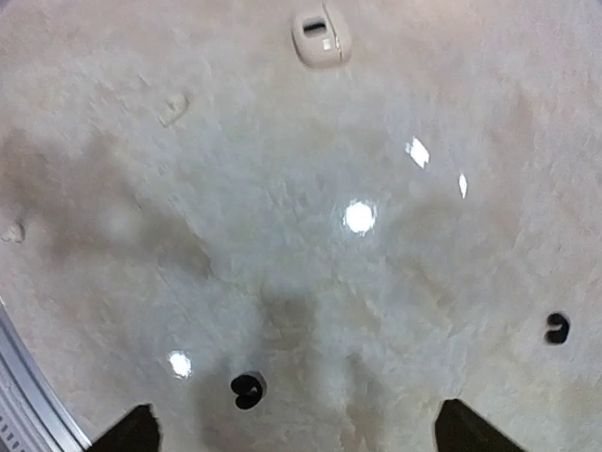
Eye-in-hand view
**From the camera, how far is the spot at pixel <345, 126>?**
11.0 inches, roughly.

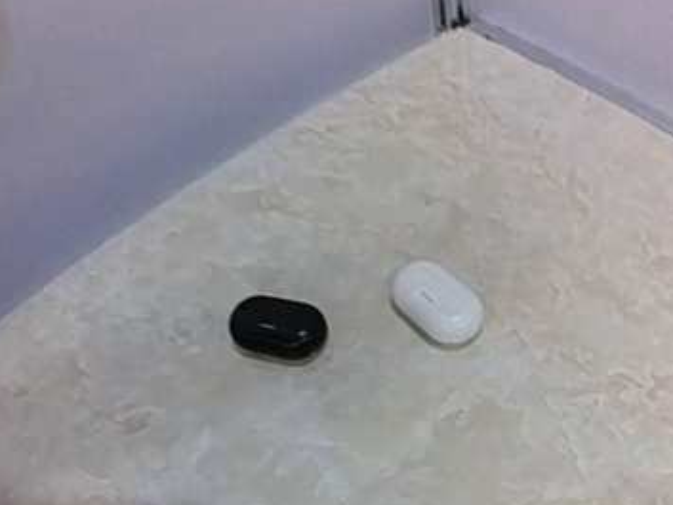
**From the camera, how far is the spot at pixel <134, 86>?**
21.0 inches, roughly.

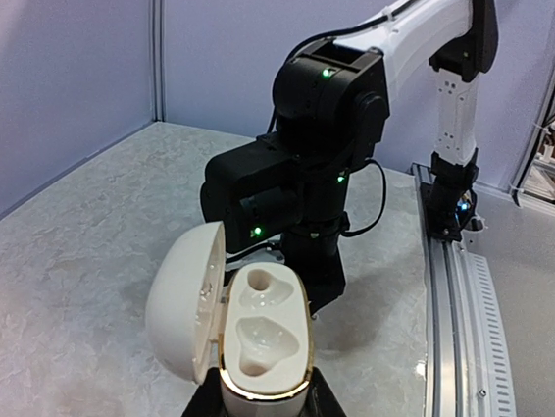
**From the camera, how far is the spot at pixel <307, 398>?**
3.1 inches, roughly.

